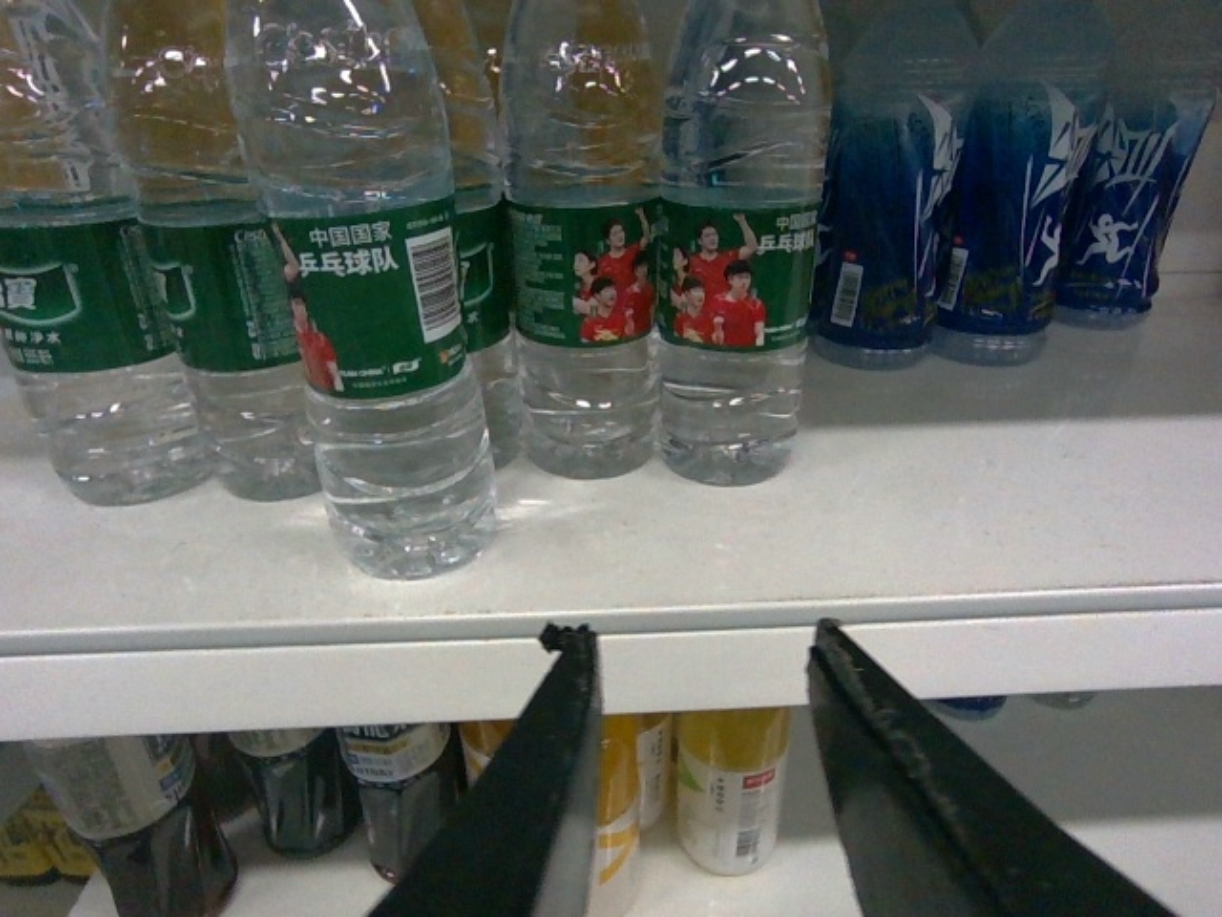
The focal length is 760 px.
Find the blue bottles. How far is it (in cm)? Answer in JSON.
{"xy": [993, 191], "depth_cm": 42.0}
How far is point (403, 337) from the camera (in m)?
0.230
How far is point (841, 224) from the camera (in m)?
0.433
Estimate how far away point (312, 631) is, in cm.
25.7
